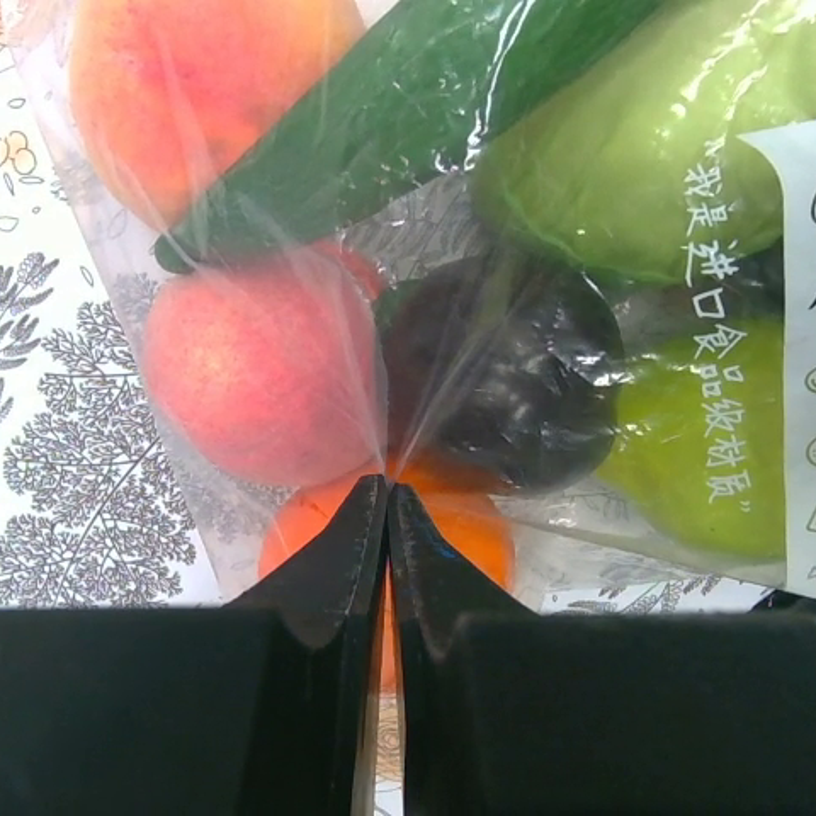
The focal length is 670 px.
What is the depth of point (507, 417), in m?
0.17
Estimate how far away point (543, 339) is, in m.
0.16
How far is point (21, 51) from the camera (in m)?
0.21
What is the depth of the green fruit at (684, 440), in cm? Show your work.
Actual size ~ 3.7 cm
Edges: (615, 441), (782, 440)
Size in the image = sqrt((782 - 615)**2 + (441 - 440)**2) = 167 px
Depth = focal length * actual size / size in the image = 670 * 3.7 / 167 = 14.8 cm
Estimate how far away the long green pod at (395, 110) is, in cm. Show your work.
Actual size ~ 3.9 cm
Edges: (348, 53), (447, 172)
Size in the image = sqrt((447 - 348)**2 + (172 - 53)**2) = 155 px
Depth = focal length * actual size / size in the image = 670 * 3.9 / 155 = 16.9 cm
